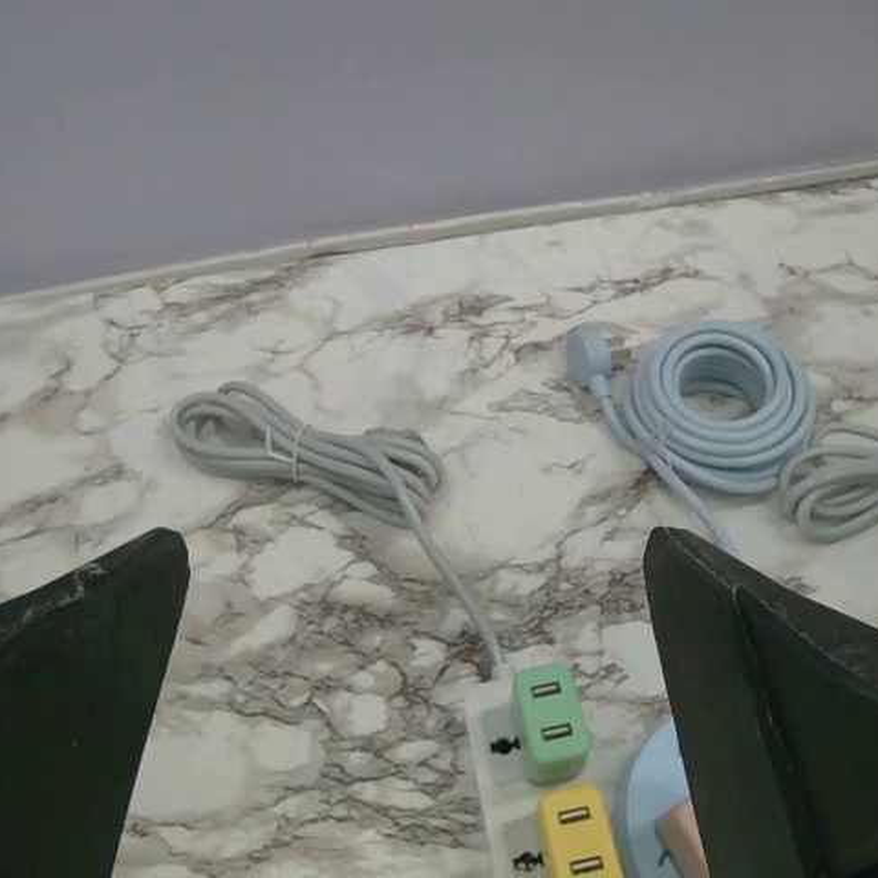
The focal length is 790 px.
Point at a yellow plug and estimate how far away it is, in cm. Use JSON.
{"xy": [571, 813], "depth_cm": 30.9}
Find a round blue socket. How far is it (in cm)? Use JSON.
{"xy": [652, 794], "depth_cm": 35.4}
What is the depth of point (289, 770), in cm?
39.0
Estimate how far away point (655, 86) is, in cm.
56.4
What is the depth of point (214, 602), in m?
0.441
